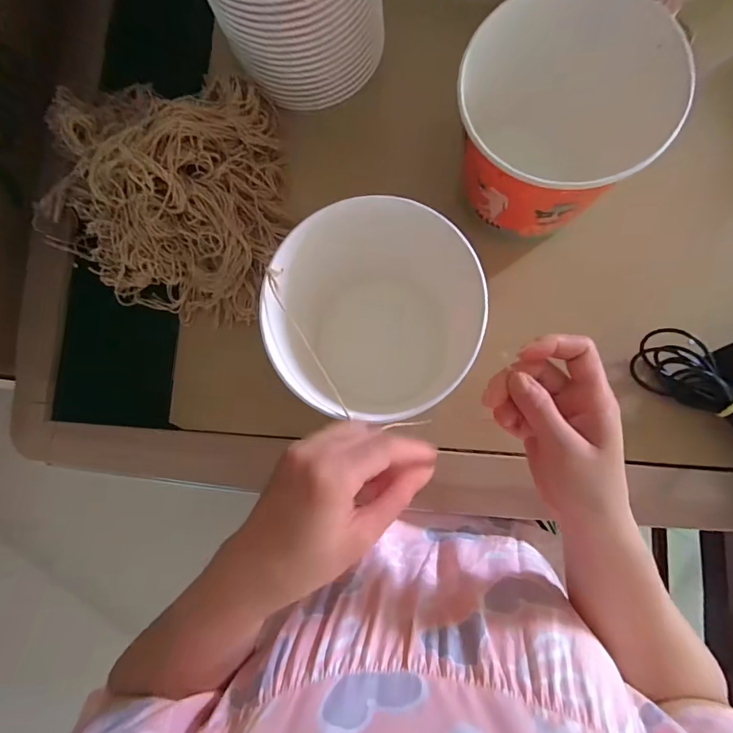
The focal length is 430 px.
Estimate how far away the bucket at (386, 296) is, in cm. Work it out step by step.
Edge pixels: (258, 309), (488, 309)
Actual span ≈ 20.5 cm
Span in pixels = 488 - 258 = 230 px
Depth = focal length * actual span / span in pixels = 430 * 20.5 / 230 = 38.3 cm
